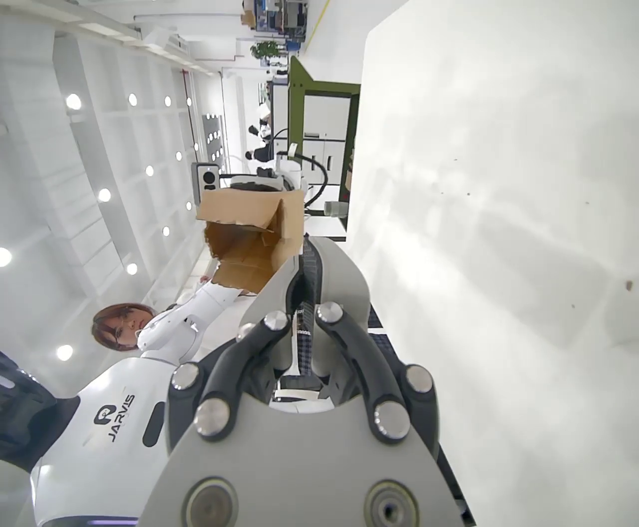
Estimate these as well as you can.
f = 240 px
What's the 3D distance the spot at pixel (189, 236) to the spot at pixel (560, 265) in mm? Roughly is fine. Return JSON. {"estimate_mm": 6982}
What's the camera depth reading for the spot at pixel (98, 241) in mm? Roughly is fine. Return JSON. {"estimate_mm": 3727}
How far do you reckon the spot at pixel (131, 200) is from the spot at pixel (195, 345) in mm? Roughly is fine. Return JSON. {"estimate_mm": 4977}
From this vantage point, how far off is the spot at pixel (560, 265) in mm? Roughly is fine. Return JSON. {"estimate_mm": 174}
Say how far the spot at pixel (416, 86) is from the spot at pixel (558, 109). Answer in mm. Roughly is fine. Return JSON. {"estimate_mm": 240}
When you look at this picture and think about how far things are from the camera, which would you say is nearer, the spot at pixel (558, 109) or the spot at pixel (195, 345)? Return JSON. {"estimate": "spot at pixel (558, 109)"}
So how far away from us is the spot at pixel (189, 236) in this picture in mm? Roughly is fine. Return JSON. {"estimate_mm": 6197}
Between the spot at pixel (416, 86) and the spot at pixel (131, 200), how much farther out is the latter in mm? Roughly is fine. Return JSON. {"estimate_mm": 3922}
